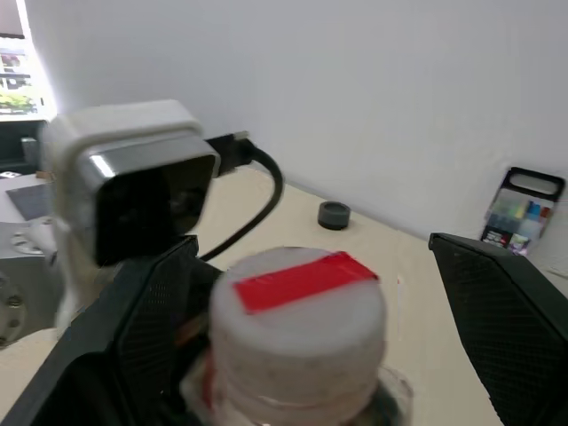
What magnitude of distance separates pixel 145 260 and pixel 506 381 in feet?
0.26

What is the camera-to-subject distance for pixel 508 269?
7.1 cm

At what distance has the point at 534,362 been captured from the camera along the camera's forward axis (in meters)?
0.06

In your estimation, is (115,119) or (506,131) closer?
(115,119)

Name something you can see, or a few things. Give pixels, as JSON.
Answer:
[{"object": "white cap", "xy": [298, 311]}]

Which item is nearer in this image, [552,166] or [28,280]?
[28,280]

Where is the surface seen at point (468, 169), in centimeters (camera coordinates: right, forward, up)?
(31.7, 57.8, 7.3)

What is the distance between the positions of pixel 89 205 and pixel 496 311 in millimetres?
105

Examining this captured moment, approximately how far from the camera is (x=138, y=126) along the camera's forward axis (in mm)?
107

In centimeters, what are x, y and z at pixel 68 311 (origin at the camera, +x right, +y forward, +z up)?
(-8.5, 14.0, -4.0)

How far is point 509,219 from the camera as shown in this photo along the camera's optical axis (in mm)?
520

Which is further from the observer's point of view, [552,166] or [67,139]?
[552,166]

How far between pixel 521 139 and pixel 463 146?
0.264 ft

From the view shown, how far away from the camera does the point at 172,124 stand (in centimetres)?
11.5

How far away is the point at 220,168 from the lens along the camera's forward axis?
14.0 cm

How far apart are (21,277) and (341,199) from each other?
64.9cm

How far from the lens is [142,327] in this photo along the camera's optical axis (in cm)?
6.6

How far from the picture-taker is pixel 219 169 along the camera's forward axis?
140 mm
